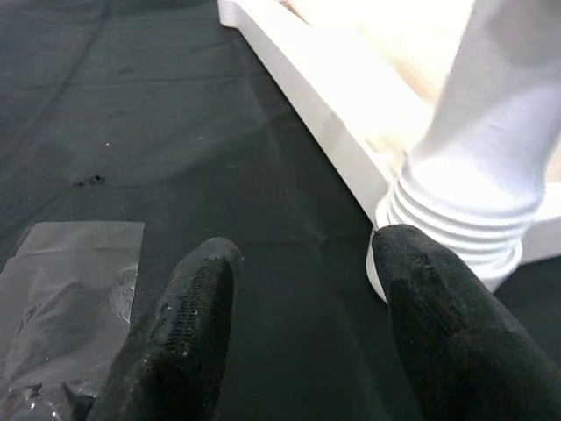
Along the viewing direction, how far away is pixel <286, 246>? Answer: 199 mm.
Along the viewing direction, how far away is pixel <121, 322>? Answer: 160 mm.
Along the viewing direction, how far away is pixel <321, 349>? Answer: 154 mm.
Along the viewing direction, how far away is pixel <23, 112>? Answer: 298 mm.
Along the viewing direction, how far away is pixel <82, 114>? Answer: 299 mm.
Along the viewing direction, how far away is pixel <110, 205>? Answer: 216 mm.
